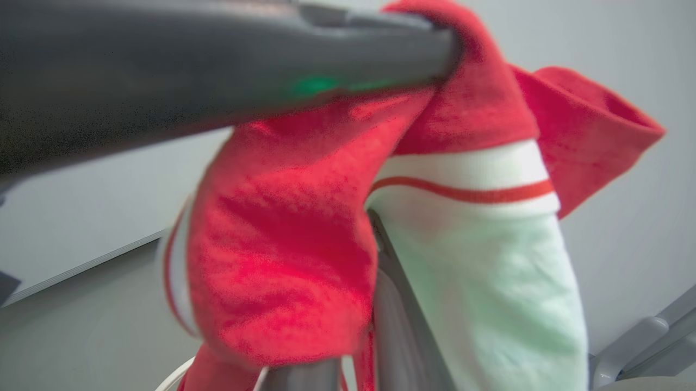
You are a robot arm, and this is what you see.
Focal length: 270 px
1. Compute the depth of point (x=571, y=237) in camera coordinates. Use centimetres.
Roughly 48.5 cm from the viewpoint.
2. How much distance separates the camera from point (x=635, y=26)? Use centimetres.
About 34.4 cm.
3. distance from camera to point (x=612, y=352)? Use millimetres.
It's about 499 mm away.
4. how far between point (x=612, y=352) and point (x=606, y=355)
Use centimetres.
Roughly 1.7 cm.
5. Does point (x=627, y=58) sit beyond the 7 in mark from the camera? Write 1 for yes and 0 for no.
1
